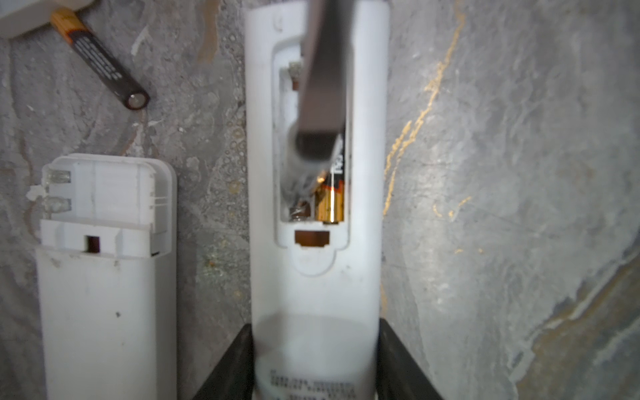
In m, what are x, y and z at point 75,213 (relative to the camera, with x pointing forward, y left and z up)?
(0.095, 0.101, -0.003)

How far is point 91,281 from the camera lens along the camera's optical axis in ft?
0.28

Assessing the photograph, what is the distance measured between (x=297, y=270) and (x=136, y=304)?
0.07m

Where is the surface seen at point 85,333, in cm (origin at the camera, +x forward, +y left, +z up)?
(9.0, 9.1, -4.8)

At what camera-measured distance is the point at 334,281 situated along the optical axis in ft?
0.25

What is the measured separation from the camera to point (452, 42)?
8.4 cm

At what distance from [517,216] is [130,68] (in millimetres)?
170

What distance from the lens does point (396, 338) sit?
0.08m

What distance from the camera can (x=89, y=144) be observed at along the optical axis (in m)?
0.10

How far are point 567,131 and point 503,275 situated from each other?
0.06 m

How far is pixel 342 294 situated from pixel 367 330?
0.052 ft

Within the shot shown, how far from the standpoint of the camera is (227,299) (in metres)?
0.10

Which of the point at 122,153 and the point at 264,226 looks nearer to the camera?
the point at 264,226

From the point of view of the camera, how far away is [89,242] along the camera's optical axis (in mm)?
89

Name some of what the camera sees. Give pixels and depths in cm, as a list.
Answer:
- loose battery (100, 62): 8.9 cm
- white remote control (317, 277): 7.6 cm

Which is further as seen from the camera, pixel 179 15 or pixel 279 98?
pixel 179 15

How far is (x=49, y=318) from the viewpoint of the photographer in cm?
9.1
